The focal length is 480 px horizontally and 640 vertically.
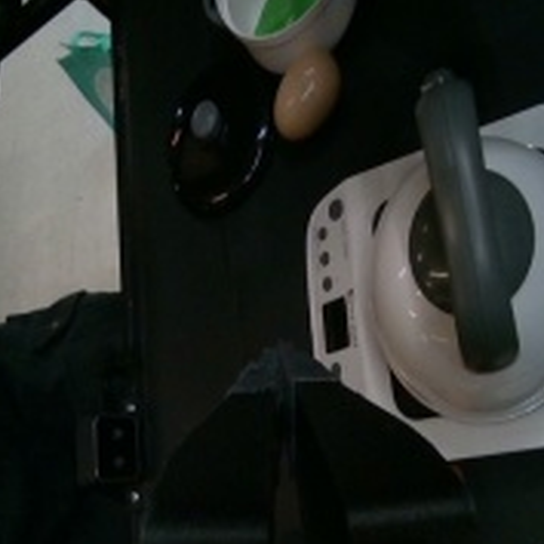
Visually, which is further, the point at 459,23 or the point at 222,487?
the point at 459,23

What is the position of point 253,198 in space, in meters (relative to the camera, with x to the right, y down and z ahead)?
(-0.016, -0.048, 0.428)

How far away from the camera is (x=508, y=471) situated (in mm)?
293

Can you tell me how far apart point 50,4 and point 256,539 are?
68.2 cm

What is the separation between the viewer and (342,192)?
378 millimetres

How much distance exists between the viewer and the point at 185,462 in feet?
0.273

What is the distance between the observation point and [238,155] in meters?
0.432

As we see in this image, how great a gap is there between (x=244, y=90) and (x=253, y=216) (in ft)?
0.301

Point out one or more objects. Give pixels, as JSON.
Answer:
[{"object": "kettle", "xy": [477, 259]}]

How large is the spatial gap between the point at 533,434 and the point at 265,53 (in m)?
0.289

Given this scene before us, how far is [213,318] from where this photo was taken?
1.370 feet

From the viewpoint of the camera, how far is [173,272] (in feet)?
1.473

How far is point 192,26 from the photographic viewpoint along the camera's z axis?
0.516m

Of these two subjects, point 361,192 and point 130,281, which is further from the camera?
point 130,281

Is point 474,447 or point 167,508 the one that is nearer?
point 167,508

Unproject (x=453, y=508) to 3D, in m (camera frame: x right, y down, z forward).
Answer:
(0.027, 0.027, 0.072)

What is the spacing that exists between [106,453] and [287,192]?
0.233 meters

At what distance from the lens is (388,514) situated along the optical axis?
7.1cm
